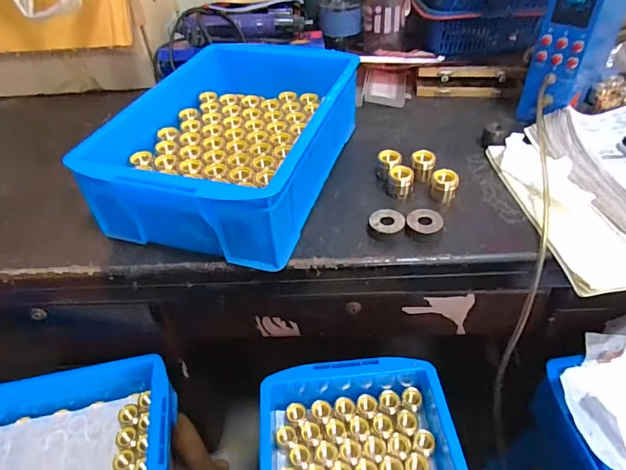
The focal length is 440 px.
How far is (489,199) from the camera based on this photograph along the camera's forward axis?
543 mm

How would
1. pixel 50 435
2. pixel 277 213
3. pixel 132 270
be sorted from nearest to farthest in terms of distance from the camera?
pixel 277 213, pixel 132 270, pixel 50 435

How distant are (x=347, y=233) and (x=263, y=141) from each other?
0.16 m

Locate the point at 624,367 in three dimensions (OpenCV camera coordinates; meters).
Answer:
(0.394, 0.167, 0.561)

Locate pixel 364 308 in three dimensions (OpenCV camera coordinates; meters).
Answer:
(0.076, 0.109, 0.653)

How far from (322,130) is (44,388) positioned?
67.1cm

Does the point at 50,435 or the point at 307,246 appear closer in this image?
the point at 307,246

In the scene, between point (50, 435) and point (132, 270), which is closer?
point (132, 270)

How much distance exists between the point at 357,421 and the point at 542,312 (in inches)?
12.28

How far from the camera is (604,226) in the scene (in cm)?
49.3

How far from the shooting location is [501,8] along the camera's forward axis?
77.9cm

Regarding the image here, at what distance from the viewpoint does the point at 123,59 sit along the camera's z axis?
0.77m

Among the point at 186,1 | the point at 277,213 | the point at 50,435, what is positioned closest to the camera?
the point at 277,213

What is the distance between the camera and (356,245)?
0.50m

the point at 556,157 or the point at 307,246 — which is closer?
the point at 307,246

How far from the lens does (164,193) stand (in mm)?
421

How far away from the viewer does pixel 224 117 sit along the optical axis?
23.68 inches

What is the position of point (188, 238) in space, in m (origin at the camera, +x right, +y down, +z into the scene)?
(-0.136, 0.004, 0.480)

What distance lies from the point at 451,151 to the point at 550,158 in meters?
0.12

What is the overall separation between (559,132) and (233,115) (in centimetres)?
44.6

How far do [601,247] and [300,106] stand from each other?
15.78 inches

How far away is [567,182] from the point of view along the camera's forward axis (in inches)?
21.38

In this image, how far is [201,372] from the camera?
85.1cm
